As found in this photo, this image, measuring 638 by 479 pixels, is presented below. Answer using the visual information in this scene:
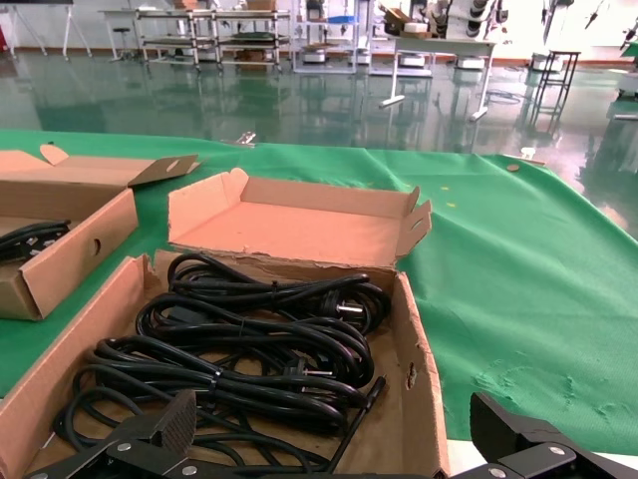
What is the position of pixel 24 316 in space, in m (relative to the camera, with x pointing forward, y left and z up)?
(0.351, 0.270, -0.069)

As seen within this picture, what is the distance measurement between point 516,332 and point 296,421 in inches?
8.25

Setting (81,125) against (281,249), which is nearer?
(281,249)

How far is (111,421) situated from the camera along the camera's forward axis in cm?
27.4

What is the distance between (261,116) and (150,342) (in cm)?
337.0

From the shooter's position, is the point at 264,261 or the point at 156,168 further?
the point at 156,168

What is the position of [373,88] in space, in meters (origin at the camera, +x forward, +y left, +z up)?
(4.165, -0.560, 1.631)

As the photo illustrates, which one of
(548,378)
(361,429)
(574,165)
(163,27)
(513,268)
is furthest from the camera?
(163,27)

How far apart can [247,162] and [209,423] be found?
49.5 cm

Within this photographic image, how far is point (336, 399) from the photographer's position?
260mm

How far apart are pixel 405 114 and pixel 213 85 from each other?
7.014ft

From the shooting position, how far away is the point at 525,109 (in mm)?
3487

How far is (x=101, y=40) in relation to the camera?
15.926ft

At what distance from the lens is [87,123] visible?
10.489 feet

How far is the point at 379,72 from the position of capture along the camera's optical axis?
4.628 metres

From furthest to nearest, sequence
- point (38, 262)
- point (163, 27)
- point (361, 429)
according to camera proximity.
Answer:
point (163, 27), point (38, 262), point (361, 429)

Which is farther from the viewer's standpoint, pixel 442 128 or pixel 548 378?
pixel 442 128

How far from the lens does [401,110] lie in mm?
3524

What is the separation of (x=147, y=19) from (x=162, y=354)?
5631 mm

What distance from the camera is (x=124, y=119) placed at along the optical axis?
329.6 cm

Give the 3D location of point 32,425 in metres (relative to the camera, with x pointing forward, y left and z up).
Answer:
(0.246, 0.184, -0.118)

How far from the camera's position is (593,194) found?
2155mm

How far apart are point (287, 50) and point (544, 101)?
3015mm
